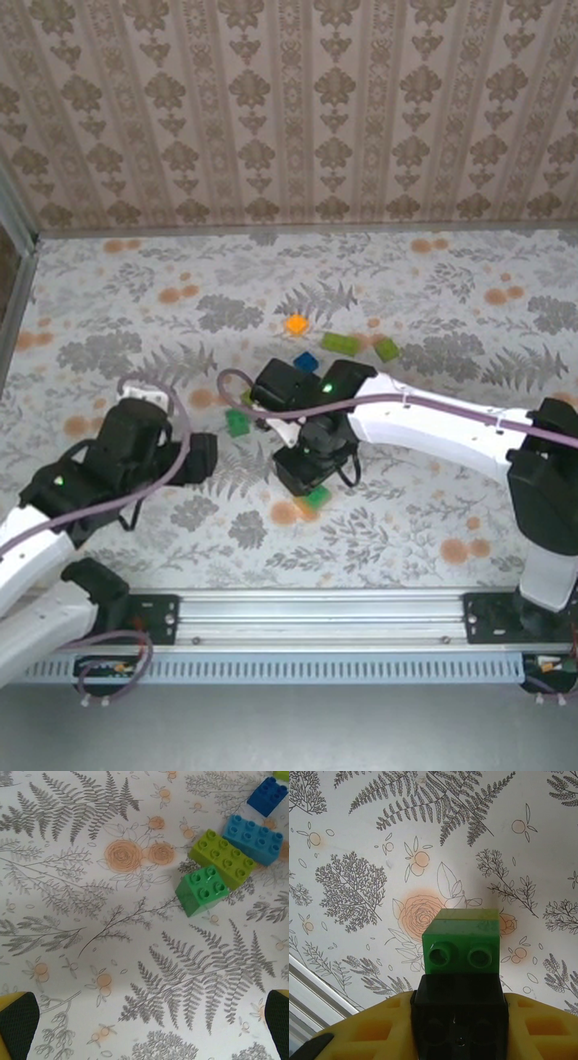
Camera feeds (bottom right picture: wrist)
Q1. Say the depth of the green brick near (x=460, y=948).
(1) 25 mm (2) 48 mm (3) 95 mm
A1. 3

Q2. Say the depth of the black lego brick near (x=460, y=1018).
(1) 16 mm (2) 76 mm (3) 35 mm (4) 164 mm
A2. 2

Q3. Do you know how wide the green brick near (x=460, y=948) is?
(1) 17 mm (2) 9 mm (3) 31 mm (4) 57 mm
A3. 3

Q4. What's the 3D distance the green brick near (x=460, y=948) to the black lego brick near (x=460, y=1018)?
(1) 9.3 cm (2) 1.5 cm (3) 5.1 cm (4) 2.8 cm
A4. 4

